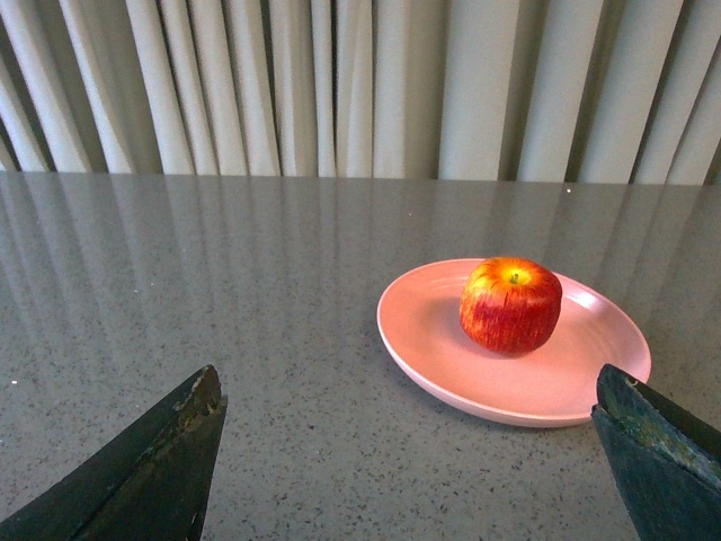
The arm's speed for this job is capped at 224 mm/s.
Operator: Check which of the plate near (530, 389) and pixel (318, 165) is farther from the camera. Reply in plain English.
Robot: Pixel (318, 165) is further.
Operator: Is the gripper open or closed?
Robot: The gripper is open.
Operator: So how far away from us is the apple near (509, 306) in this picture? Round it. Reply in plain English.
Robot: Somewhere near 12 inches.
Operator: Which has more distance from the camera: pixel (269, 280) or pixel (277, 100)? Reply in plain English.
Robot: Probably pixel (277, 100).
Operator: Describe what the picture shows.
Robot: A red and yellow apple sits on a pink plate on a speckled grey surface, with pale curtains behind and two dark gripper fingers in the foreground.
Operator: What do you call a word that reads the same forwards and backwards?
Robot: A word that reads the same both ways is called a palindrome.
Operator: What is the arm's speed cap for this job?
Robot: The arm's speed is capped at 224 mm/s.
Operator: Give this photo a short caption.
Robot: Red apple on a pink plate
